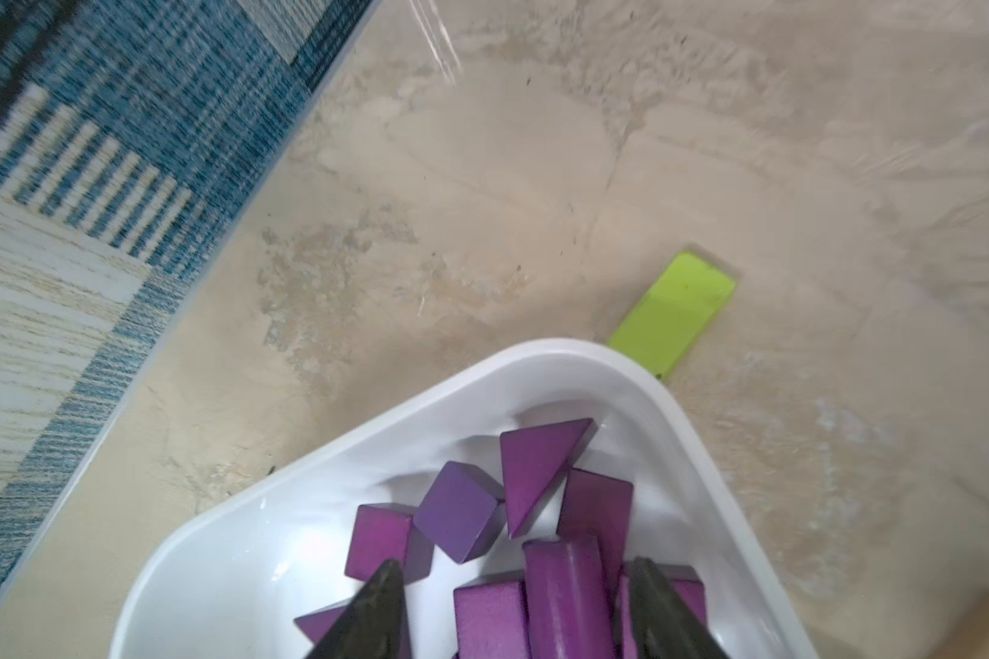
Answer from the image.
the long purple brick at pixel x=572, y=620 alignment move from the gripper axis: right by 2 cm; down by 6 cm
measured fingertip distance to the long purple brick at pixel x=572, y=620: 7 cm
